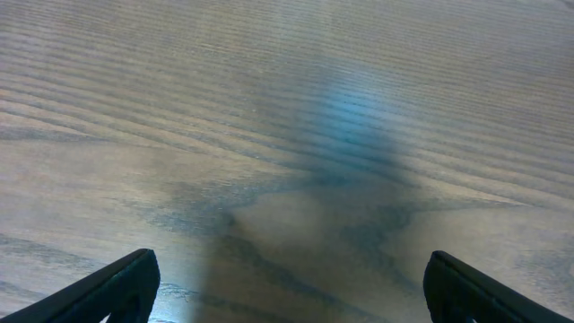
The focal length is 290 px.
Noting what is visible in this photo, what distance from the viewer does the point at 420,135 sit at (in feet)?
0.619

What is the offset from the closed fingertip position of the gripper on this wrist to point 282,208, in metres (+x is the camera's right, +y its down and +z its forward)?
(-0.003, -0.008, 0.069)

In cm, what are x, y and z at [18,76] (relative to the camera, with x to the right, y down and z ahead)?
(-16.9, -5.4, 18.0)

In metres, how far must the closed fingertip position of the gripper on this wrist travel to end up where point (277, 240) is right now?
0.064

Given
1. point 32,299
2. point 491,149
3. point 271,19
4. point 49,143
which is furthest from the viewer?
point 271,19

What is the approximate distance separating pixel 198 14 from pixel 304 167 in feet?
0.451

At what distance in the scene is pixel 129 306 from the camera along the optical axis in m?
0.082

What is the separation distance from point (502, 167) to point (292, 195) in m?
0.137

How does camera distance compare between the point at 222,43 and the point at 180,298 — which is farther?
the point at 222,43

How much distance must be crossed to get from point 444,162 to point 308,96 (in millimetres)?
96

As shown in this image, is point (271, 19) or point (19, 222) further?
point (271, 19)

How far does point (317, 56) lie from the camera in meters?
0.204

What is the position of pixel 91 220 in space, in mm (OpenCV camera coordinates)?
(-106, 31, 154)

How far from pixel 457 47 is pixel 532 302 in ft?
0.688

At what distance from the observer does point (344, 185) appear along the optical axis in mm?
172

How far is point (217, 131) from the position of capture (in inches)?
7.01

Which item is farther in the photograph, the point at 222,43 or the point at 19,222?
the point at 222,43

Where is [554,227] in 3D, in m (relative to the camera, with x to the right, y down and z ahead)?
(0.160, 0.039, 0.173)

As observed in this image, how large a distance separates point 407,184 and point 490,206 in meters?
0.052

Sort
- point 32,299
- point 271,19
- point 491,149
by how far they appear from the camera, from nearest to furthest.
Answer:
point 32,299
point 491,149
point 271,19

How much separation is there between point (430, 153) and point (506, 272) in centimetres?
7.8

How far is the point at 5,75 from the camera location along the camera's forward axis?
180mm

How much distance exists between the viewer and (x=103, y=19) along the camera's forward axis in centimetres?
20.1

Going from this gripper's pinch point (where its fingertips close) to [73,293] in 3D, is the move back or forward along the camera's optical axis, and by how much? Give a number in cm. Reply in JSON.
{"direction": "back", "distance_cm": 3.2}

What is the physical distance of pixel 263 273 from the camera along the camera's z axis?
151mm

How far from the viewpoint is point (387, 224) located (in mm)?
166

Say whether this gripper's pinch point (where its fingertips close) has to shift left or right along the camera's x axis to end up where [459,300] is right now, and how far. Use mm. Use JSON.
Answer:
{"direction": "right", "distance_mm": 46}
